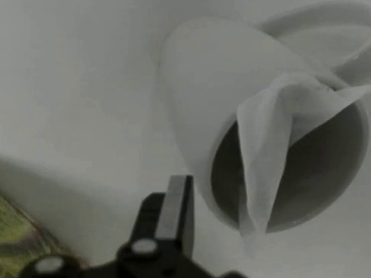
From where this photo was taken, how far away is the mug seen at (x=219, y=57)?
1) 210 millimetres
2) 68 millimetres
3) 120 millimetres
1) 210 millimetres

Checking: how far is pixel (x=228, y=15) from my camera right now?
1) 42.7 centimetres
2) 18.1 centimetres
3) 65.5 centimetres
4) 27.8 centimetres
4) 27.8 centimetres

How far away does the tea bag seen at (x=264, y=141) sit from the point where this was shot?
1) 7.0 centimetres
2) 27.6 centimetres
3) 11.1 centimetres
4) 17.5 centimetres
4) 17.5 centimetres

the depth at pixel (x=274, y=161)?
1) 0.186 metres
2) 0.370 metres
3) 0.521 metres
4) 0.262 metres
1) 0.186 metres

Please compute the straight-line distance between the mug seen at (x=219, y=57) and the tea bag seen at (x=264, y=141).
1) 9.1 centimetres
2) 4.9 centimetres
2) 4.9 centimetres

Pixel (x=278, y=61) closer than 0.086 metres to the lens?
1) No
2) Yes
1) No

